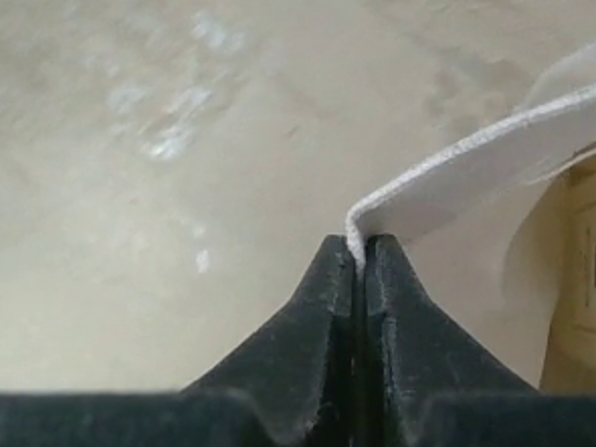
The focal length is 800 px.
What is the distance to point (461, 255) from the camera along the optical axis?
35.9cm

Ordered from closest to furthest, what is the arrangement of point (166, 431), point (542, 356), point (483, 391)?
point (166, 431) < point (483, 391) < point (542, 356)

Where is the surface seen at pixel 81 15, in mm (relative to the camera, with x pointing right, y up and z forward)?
(-106, 103, 394)

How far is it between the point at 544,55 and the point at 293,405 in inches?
12.90

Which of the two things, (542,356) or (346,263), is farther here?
(542,356)

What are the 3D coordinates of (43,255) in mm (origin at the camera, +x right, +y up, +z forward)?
(-120, -15, 388)

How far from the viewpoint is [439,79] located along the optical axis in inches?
14.60

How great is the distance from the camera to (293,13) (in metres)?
0.38

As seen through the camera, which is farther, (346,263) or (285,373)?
(346,263)

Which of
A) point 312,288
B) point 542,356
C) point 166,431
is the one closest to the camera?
point 166,431

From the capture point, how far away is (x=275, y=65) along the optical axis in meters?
0.38

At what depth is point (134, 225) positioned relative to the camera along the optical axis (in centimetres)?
38.3

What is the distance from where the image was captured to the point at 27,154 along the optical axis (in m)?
0.39

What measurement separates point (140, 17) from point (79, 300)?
0.14m

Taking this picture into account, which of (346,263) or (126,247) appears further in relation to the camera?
(126,247)

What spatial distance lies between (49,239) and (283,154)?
11.8 cm

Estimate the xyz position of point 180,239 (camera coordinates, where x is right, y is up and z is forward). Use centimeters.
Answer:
(-5.4, -0.7, 38.0)

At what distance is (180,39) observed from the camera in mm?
388

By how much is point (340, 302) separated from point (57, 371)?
0.996ft

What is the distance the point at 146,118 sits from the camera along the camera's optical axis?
15.22 inches

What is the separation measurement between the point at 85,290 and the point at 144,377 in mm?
49

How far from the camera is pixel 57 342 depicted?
38.4 cm

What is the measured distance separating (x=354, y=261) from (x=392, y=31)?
0.877 feet
